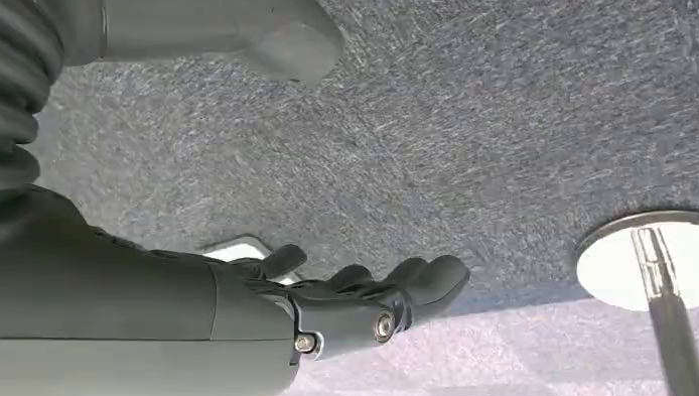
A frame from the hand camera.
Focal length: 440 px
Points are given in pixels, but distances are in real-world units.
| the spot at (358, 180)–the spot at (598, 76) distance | 47 cm. |
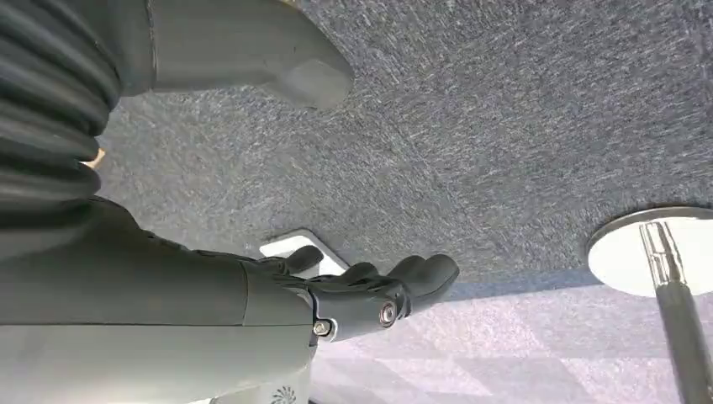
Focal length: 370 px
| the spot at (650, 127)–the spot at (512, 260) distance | 47 cm. |
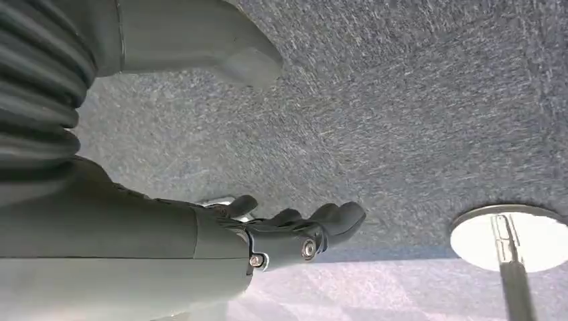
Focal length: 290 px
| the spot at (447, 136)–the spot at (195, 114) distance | 70 cm. |
